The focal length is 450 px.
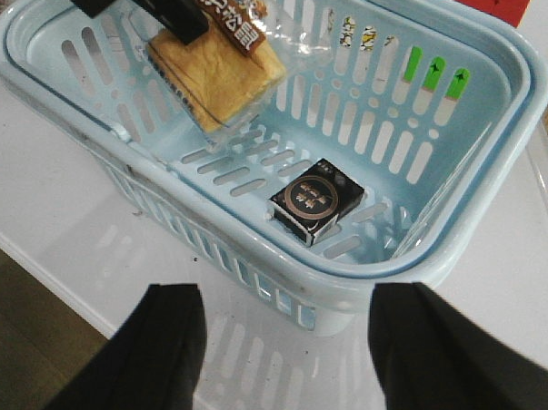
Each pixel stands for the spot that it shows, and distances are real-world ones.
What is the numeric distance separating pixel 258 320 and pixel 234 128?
165 millimetres

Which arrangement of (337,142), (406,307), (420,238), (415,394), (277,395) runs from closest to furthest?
(415,394) < (406,307) < (420,238) < (277,395) < (337,142)

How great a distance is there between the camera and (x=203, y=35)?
34.3 centimetres

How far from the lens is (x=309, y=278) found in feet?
0.643

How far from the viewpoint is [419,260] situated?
7.94 inches

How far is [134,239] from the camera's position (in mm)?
415

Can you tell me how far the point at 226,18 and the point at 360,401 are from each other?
0.305 meters

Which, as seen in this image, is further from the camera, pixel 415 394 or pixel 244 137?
pixel 244 137

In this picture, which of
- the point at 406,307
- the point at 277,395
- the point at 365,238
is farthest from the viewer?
the point at 365,238

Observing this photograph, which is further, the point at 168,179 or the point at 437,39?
the point at 437,39

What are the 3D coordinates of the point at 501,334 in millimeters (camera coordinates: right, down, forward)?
(187, 106, 373)

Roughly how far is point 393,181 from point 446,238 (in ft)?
0.752

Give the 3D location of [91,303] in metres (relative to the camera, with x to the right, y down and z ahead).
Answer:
(-0.155, 0.084, 0.385)

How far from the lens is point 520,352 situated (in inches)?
14.39

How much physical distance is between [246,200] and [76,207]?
0.163m

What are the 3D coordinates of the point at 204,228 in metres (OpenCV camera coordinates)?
(-0.035, 0.012, 0.227)

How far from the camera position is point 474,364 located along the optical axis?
0.075m

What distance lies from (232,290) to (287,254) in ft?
0.652

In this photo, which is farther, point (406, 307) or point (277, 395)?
point (277, 395)

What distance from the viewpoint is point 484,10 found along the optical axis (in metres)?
0.476

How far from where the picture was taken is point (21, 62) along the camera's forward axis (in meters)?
0.273

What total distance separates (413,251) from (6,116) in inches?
18.71

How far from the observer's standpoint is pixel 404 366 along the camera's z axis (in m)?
0.082
